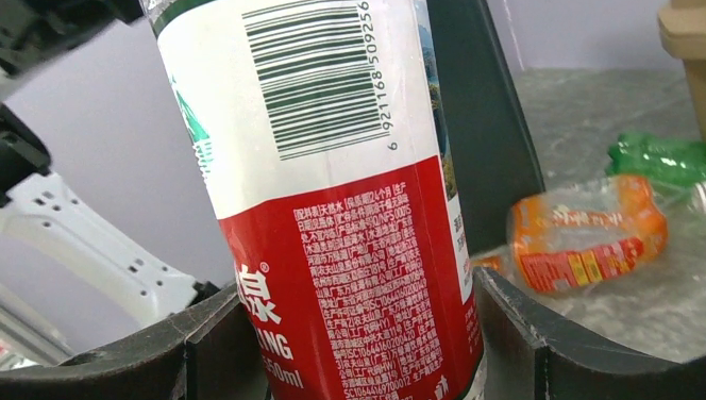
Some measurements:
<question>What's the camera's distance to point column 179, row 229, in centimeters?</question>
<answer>80.3</answer>
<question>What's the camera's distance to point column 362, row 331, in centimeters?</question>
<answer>9.6</answer>
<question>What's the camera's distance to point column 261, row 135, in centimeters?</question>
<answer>9.1</answer>
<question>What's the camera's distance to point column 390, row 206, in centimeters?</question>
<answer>9.4</answer>
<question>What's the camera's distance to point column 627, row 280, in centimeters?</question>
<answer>41.8</answer>
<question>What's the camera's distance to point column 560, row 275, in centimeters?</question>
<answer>42.1</answer>
